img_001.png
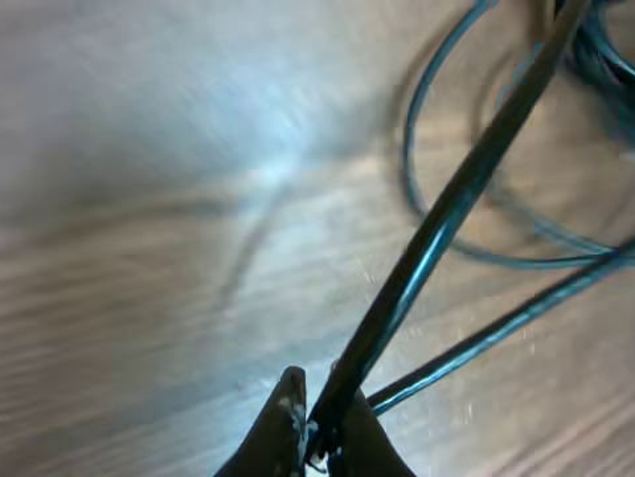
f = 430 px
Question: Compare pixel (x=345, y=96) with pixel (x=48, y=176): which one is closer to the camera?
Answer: pixel (x=48, y=176)

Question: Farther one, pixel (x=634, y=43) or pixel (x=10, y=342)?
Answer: pixel (x=634, y=43)

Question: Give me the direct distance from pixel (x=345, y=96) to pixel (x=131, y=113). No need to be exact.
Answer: 81 millimetres

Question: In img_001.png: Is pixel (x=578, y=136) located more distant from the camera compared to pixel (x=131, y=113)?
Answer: yes

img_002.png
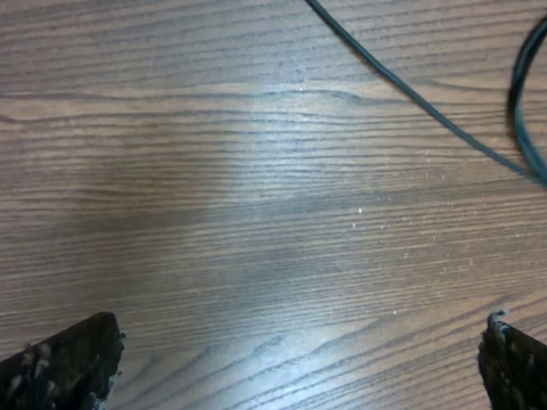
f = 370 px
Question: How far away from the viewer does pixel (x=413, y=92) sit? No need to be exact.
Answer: 239 millimetres

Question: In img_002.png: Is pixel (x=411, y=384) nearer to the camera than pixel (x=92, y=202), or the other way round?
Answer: pixel (x=92, y=202)

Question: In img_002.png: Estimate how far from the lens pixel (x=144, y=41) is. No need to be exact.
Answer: 216 millimetres

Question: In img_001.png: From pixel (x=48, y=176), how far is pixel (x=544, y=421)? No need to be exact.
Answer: 245 millimetres

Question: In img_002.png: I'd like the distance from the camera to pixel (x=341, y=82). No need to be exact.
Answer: 233 millimetres

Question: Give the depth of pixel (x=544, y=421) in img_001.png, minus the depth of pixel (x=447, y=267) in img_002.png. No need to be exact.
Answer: -48 millimetres

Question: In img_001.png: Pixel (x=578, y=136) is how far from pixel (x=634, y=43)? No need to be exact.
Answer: 56 millimetres

